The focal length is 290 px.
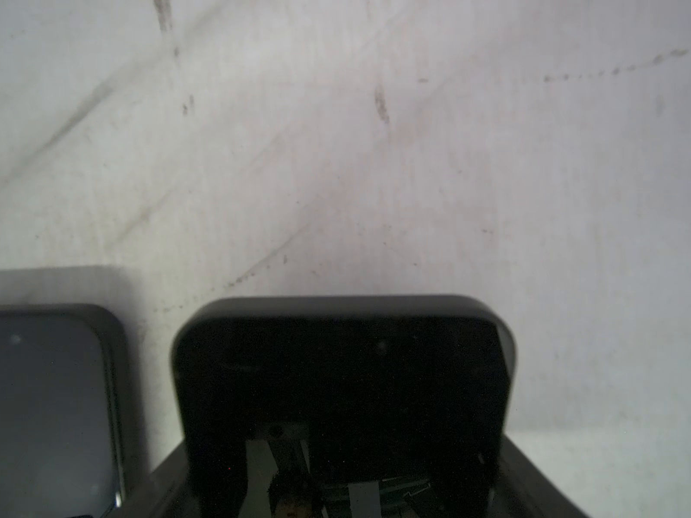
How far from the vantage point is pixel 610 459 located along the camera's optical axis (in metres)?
0.102

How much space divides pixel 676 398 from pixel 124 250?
18.7 centimetres

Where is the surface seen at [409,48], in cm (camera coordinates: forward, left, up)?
(8.9, -2.0, 6.1)

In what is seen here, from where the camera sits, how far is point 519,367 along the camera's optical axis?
99 millimetres

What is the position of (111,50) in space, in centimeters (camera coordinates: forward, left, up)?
(8.8, 7.3, 6.1)

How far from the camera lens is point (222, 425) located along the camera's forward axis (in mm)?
62

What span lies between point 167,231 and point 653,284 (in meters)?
0.158

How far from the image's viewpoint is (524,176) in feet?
0.304

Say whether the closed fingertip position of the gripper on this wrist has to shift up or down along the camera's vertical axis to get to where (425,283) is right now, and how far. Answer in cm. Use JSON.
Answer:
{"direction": "up", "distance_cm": 4.0}

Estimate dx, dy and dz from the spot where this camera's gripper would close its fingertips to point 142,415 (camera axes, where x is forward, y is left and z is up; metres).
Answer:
(0.003, 0.066, -0.002)

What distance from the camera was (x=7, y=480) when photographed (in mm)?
92

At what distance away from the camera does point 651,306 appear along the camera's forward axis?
0.097 metres

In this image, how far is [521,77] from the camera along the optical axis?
9.0 cm

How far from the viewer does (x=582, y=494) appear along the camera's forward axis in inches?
4.05

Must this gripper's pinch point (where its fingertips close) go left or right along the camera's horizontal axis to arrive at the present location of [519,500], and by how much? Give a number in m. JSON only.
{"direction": "right", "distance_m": 0.037}

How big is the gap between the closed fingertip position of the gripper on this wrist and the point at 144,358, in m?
0.066

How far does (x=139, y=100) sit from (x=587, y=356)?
164 millimetres

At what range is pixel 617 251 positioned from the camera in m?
0.095

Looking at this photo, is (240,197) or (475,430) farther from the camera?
(240,197)

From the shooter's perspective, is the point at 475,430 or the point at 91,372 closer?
the point at 475,430

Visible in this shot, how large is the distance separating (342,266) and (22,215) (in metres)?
0.105

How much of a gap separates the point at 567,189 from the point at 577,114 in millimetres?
22

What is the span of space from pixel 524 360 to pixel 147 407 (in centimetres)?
12.7

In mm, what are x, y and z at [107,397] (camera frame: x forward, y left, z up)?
(88, 72, -39)
